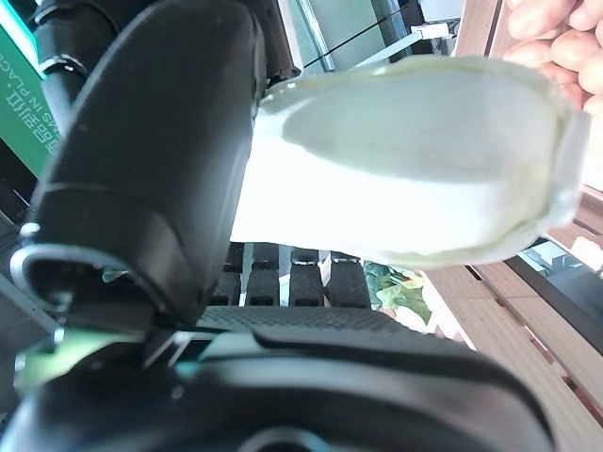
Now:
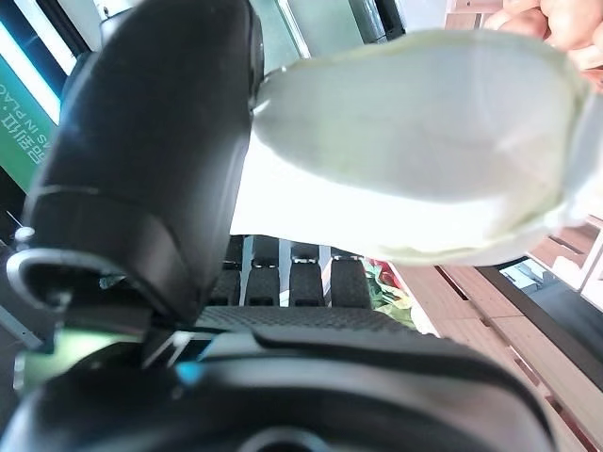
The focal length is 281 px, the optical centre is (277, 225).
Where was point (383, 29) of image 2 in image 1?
[398, 4]
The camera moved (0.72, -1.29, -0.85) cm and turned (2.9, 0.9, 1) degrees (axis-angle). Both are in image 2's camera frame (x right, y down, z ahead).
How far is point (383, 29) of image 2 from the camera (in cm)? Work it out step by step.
Match in image 1: (398, 4)
Lens distortion: small
Without the rotation = (398, 4) rotated by (-2.9, -0.9, -1) degrees = (385, 26)
Shift in y = 26 - 29 = -3 px, too small to triangulate
Estimated depth: about 159.3 cm
